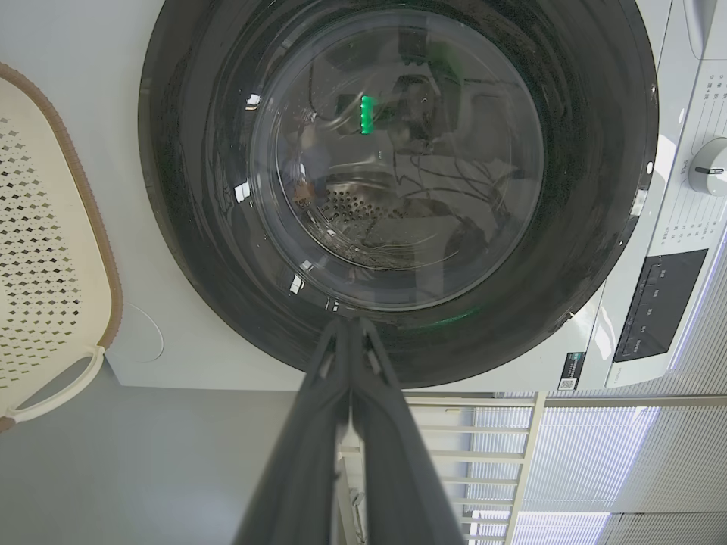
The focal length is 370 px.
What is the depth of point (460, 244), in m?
0.38
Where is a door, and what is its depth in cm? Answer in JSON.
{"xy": [194, 189], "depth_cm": 34.6}
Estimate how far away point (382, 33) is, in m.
0.32
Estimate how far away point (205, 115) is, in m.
0.32
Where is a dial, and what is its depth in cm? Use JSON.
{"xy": [720, 165], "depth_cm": 31.3}
